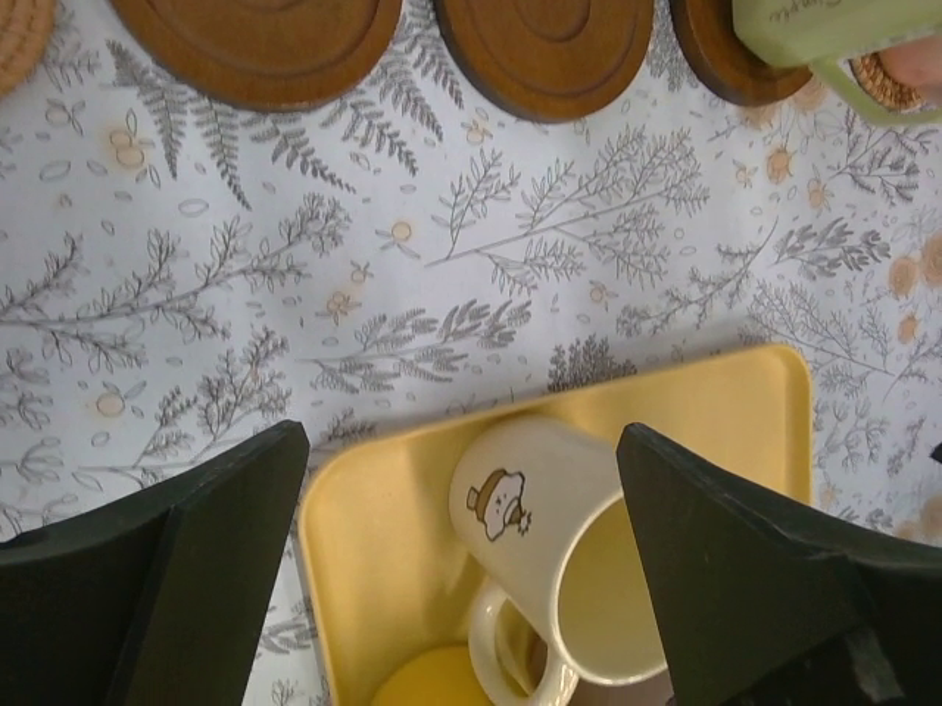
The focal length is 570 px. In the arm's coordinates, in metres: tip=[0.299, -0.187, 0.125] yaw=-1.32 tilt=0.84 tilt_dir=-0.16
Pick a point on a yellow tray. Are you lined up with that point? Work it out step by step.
Yellow tray: at (393, 581)
Going straight down, the gripper lands at: (358, 374)
Offset right in the image ≈ 0.013 m
Offset up in the image ≈ -0.100 m
Image right, in the arm's axes = (cos(yaw), sin(yaw)) = (cos(-1.32), sin(-1.32)) = (0.248, -0.969)
Image up, in the arm's axes = (-sin(yaw), cos(yaw)) = (0.969, 0.248)
Move = offset right · image right + offset up · image up = 0.013 · (0.248, -0.969) + (-0.100) · (0.969, 0.248) = (-0.094, -0.037) m
Target = tip + move = (0.299, -0.187) + (-0.094, -0.037) = (0.205, -0.224) m
Distance to move = √((-0.094)² + (-0.037)²) = 0.101 m
Lined up (within 0.02 m)? 0.101 ≥ 0.02, so no
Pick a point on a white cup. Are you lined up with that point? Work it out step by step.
White cup: at (537, 511)
Going straight down, the gripper lands at: (358, 374)
Offset right in the image ≈ 0.048 m
Offset up in the image ≈ -0.043 m
Image right, in the arm's axes = (cos(yaw), sin(yaw)) = (cos(-1.32), sin(-1.32)) = (0.248, -0.969)
Image up, in the arm's axes = (-sin(yaw), cos(yaw)) = (0.969, 0.248)
Move = offset right · image right + offset up · image up = 0.048 · (0.248, -0.969) + (-0.043) · (0.969, 0.248) = (-0.030, -0.057) m
Target = tip + move = (0.299, -0.187) + (-0.030, -0.057) = (0.269, -0.244) m
Distance to move = √((-0.030)² + (-0.057)²) = 0.064 m
Lined up (within 0.02 m)? 0.064 ≥ 0.02, so no
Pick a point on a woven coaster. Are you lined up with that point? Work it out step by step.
Woven coaster: at (31, 40)
Going straight down, the gripper lands at: (358, 374)
Offset right in the image ≈ -0.108 m
Offset up in the image ≈ 0.119 m
Image right, in the arm's axes = (cos(yaw), sin(yaw)) = (cos(-1.32), sin(-1.32)) = (0.248, -0.969)
Image up, in the arm's axes = (-sin(yaw), cos(yaw)) = (0.969, 0.248)
Move = offset right · image right + offset up · image up = -0.108 · (0.248, -0.969) + 0.119 · (0.969, 0.248) = (0.089, 0.134) m
Target = tip + move = (0.299, -0.187) + (0.089, 0.134) = (0.388, -0.053) m
Distance to move = √(0.089² + 0.134²) = 0.161 m
Lined up (within 0.02 m)? 0.161 ≥ 0.02, so no
